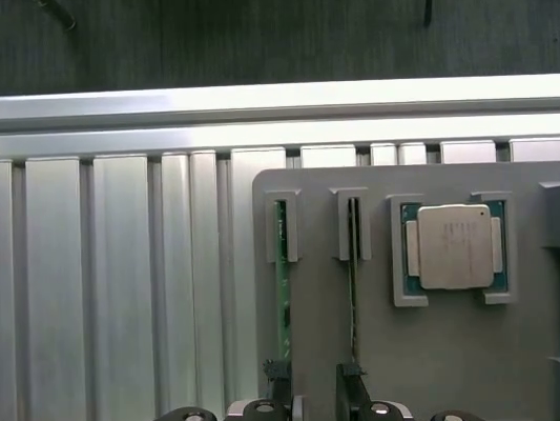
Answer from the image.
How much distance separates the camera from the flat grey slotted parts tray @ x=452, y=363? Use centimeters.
The camera is 21.8 centimeters from the flat grey slotted parts tray @ x=452, y=363.

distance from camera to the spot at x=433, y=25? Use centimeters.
It's roughly 109.4 centimeters from the lens.

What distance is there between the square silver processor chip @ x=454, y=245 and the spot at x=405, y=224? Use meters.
Best guess: 0.027 meters.

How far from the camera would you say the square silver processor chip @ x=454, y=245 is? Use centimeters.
20.9 centimeters or so.

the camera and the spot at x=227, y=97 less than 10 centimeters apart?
no

